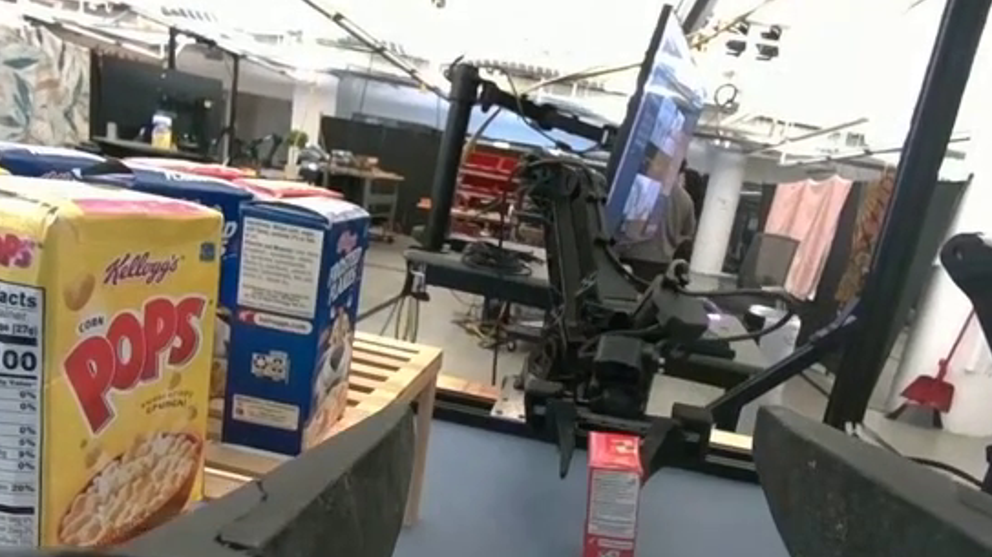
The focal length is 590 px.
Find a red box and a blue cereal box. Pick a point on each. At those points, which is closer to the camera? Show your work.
Red box: at (614, 461), depth: about 46.2 cm
Blue cereal box: at (302, 232), depth: about 26.6 cm
Compare the depths: 26.6 < 46.2
Closer to the camera: blue cereal box
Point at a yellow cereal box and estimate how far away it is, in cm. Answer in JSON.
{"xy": [79, 260], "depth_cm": 16.2}
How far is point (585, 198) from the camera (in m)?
0.754
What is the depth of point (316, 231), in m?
0.266
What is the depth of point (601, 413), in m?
0.598
